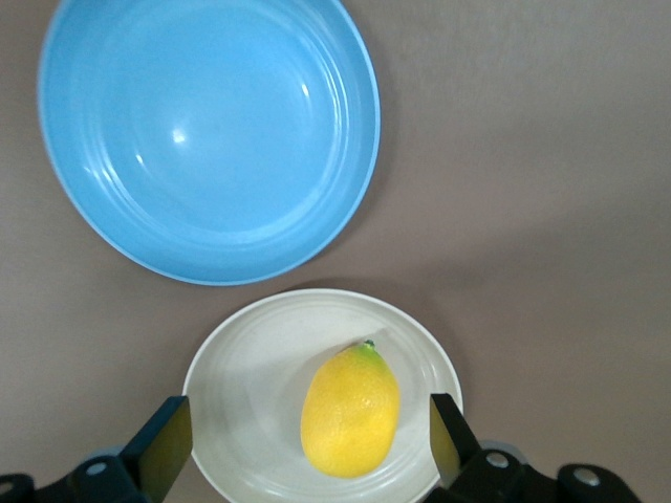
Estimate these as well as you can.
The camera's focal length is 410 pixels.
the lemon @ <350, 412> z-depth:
24.4 centimetres.
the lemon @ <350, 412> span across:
6.0 centimetres.
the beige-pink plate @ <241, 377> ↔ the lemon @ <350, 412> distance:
9.4 centimetres.
